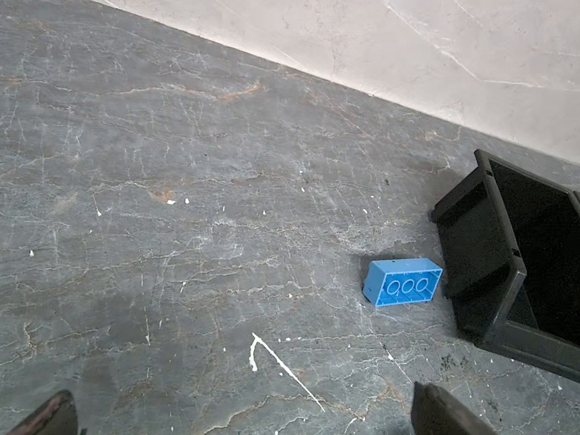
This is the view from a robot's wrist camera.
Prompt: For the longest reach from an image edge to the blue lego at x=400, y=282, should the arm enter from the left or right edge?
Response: left

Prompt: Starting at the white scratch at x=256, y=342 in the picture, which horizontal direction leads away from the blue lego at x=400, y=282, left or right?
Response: left

